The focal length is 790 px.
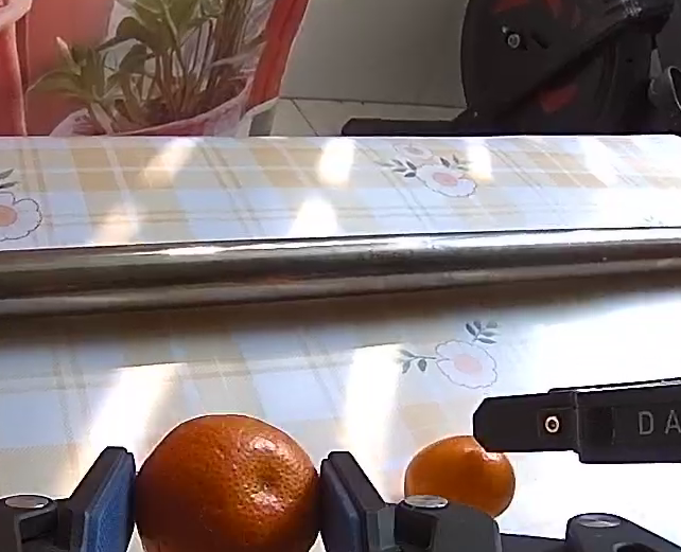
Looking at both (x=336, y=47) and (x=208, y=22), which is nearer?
(x=208, y=22)

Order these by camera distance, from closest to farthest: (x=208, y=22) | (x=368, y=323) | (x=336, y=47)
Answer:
1. (x=368, y=323)
2. (x=208, y=22)
3. (x=336, y=47)

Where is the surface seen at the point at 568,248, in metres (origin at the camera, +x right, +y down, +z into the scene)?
(0.122, -0.015, 0.414)

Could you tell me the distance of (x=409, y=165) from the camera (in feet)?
1.623

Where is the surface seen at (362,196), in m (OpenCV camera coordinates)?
(0.013, -0.045, 0.450)

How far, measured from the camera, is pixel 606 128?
1226 millimetres

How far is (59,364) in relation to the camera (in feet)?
0.952

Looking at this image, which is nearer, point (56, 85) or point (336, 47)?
point (56, 85)

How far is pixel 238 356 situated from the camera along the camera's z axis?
32.2 cm

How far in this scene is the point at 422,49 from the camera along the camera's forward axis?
1613 mm

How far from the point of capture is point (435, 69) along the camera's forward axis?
5.428ft

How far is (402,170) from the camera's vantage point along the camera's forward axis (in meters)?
0.489

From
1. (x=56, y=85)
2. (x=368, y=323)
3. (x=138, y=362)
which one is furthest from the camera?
(x=56, y=85)

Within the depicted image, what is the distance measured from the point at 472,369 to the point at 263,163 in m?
0.176

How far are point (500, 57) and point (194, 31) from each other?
0.715 meters

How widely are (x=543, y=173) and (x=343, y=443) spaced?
306 mm

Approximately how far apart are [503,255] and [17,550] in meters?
0.335

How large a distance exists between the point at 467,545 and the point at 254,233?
1.019 feet

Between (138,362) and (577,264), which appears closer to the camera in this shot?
(138,362)

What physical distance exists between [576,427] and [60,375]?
0.189 meters

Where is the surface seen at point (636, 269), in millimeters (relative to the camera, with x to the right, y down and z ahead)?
(176, -4, 447)

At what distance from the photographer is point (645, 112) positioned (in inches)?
46.20

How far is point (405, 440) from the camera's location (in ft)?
1.027
